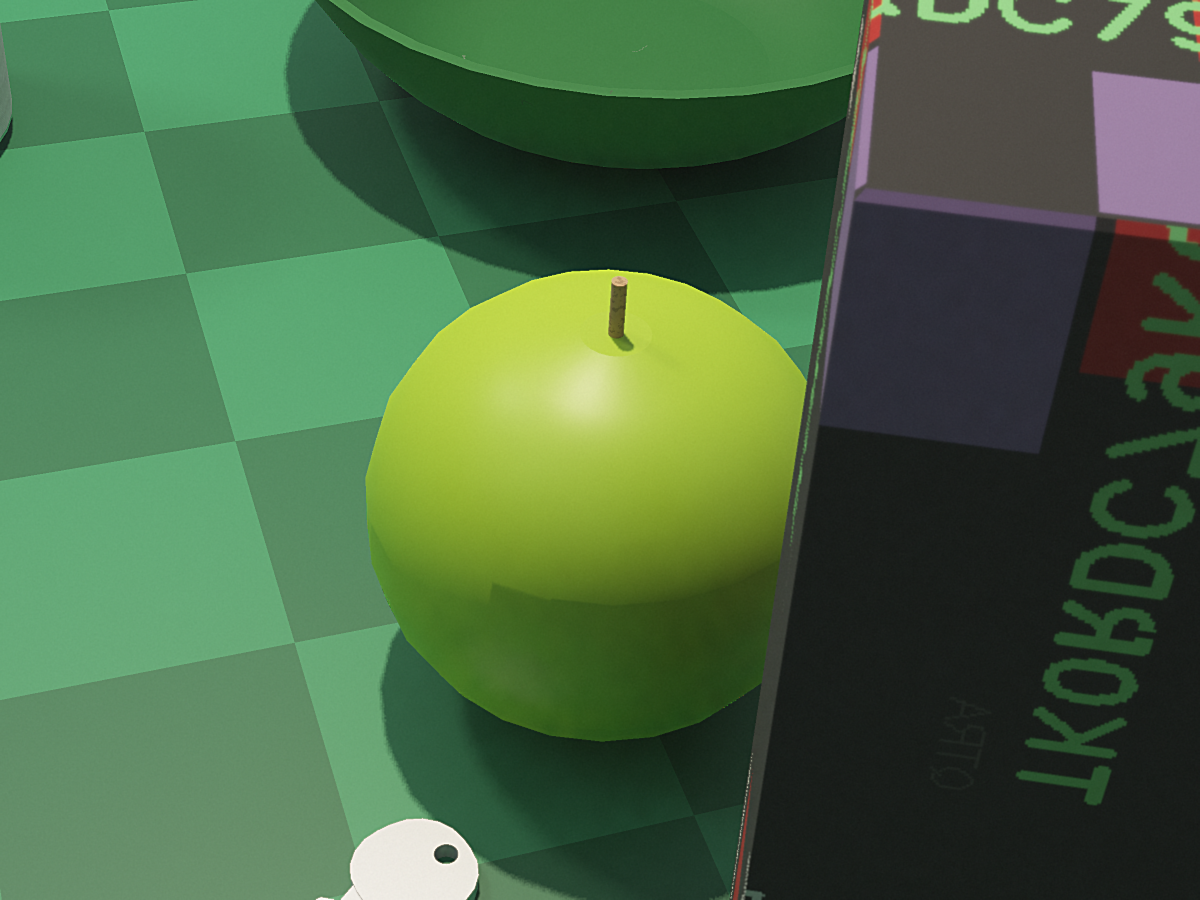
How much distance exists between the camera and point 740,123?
1.470 ft

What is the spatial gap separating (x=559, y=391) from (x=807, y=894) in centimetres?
11.3

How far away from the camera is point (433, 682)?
1.238ft

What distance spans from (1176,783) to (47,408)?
0.889 ft

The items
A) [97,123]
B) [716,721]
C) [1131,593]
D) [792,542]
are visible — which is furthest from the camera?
[97,123]

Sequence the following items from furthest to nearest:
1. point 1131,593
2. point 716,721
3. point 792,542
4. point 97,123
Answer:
point 97,123 → point 716,721 → point 792,542 → point 1131,593

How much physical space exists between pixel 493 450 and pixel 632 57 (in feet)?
0.727

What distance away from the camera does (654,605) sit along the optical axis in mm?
325

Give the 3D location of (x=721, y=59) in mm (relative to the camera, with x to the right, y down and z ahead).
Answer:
(29, -95, 527)

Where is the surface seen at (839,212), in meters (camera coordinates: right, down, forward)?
(0.024, -0.024, 0.220)

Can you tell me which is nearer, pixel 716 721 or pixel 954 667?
pixel 954 667

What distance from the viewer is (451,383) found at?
1.104 feet

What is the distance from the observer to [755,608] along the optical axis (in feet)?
1.093

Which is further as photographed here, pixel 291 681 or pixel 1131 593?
pixel 291 681

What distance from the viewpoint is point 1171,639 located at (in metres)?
0.202

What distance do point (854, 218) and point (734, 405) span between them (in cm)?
15.6

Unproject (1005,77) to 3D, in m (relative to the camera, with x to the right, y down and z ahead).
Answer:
(0.035, -0.032, 0.189)

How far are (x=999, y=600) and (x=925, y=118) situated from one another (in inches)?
1.85

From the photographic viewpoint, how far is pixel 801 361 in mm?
448

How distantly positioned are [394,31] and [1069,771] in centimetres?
27.6

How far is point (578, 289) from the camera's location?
34.7 cm

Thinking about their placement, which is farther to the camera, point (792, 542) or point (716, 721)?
point (716, 721)

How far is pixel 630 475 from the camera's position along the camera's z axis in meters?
0.322
